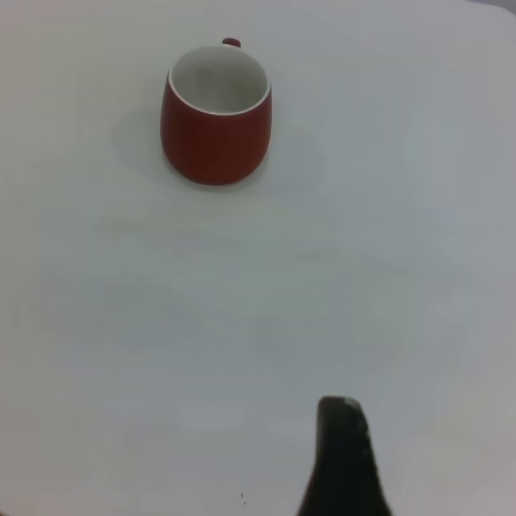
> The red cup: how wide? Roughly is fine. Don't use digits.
ninety millimetres
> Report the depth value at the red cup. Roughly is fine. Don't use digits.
five hundred eight millimetres
